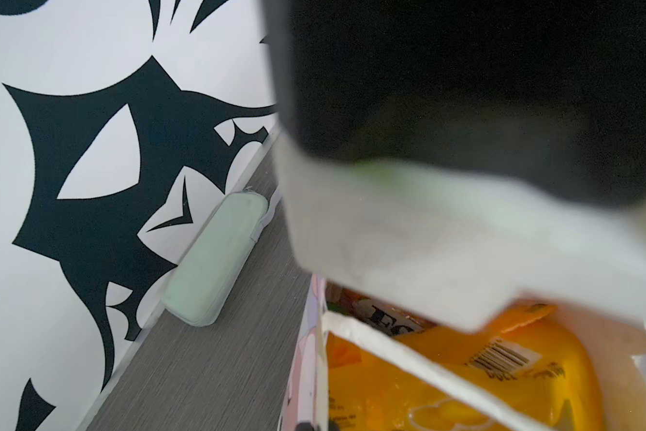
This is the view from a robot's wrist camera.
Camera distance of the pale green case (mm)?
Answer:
The range from the camera to the pale green case is 395mm.
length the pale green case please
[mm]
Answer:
From one end to the other, the pale green case is roughly 172mm.
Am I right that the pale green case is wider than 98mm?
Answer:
no
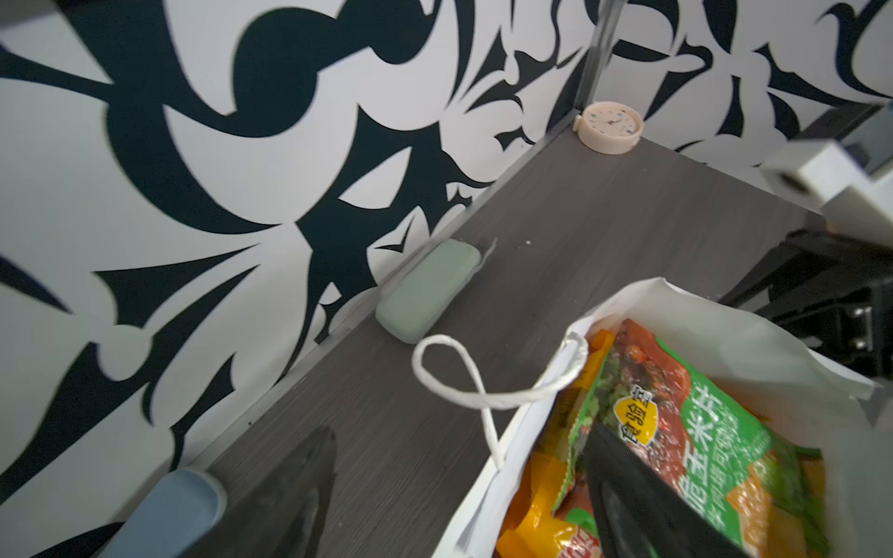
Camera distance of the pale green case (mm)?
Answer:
The range from the camera to the pale green case is 428mm.
